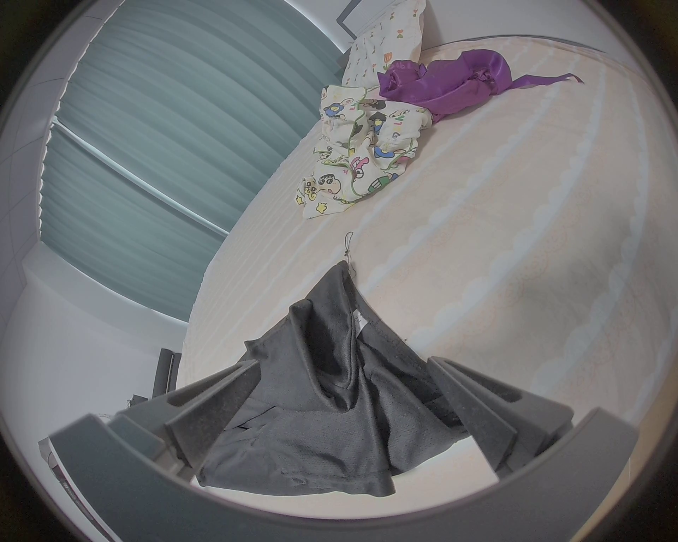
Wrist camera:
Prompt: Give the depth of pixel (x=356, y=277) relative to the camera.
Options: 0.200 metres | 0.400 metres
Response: 0.200 metres

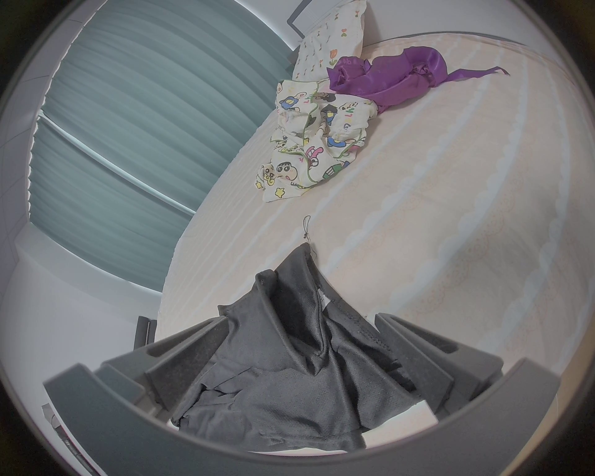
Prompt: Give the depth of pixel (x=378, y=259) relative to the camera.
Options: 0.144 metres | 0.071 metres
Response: 0.144 metres

